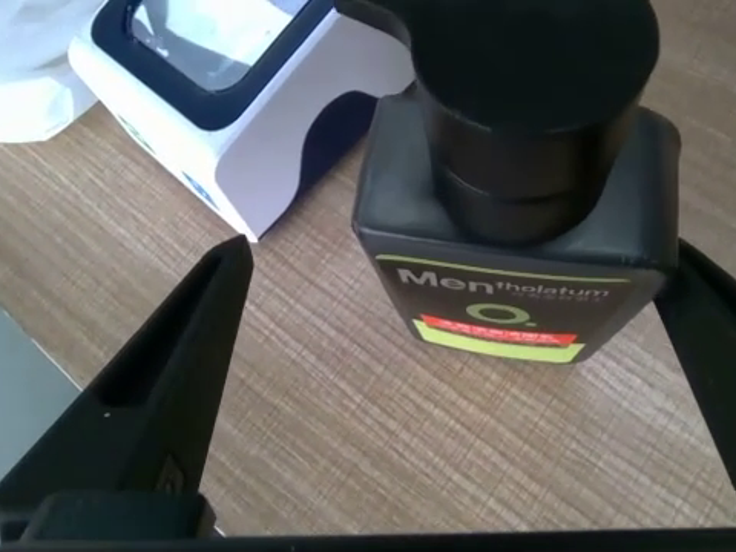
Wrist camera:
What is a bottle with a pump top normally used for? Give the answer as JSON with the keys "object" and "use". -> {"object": "pump bottle", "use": "holding and dispensing a liquid such as face wash or soap"}
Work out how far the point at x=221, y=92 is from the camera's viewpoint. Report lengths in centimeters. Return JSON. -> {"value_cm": 16.1}
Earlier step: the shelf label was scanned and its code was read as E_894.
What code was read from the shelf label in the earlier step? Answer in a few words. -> The code was E_894.
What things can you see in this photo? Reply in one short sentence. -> There is a dark pump bottle, a white and dark blue box-shaped item, something white and crumpled like a plastic bag, and black gripper fingers on a wood-grain surface.
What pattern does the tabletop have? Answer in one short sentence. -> It has a brown wood-grain pattern with fine streaks.
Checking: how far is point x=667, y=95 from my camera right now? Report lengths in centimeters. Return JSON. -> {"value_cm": 18.2}
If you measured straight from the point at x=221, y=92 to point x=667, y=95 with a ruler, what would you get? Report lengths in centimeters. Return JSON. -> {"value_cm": 16.4}
